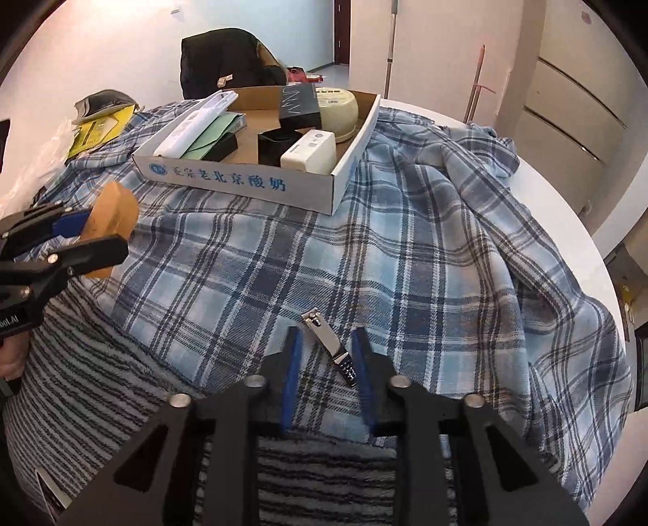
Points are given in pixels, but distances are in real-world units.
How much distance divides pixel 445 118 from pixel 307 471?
0.46 meters

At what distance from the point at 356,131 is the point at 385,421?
0.922 ft

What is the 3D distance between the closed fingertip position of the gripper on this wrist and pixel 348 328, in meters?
0.02

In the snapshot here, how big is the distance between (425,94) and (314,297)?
1.53 metres

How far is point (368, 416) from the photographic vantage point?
72 mm

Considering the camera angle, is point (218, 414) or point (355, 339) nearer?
point (218, 414)

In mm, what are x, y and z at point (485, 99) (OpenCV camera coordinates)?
(923, -968, 930)

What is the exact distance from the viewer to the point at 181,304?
150mm

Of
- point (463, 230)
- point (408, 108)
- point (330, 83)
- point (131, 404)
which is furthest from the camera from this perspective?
point (330, 83)

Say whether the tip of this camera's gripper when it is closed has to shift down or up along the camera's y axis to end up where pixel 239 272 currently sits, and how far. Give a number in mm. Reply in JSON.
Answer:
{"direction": "up", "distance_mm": 35}

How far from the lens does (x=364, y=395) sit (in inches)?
3.22

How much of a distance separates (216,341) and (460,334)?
0.15 m

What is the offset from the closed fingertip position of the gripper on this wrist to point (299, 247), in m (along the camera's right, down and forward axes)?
(-0.017, -0.052, 0.039)

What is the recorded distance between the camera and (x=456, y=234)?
166 millimetres

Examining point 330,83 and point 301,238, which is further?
point 330,83

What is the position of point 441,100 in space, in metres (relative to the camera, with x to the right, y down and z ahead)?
(0.690, -0.987, 1.076)

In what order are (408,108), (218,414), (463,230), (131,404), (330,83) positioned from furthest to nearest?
(330,83) → (408,108) → (463,230) → (131,404) → (218,414)

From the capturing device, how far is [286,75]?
44.80 inches

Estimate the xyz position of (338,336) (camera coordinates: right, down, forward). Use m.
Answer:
(0.009, 0.038, 0.140)

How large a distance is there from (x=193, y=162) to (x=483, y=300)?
0.808 feet

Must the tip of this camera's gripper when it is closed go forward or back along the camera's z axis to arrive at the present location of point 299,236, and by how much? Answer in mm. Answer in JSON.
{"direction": "forward", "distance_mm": 40}

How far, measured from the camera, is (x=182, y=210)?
0.20m

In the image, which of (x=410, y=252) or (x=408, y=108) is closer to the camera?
(x=410, y=252)

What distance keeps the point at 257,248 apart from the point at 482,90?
61.02 inches

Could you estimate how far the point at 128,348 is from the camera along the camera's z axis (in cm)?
11.7

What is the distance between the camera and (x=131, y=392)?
0.318 ft

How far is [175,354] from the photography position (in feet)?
0.43
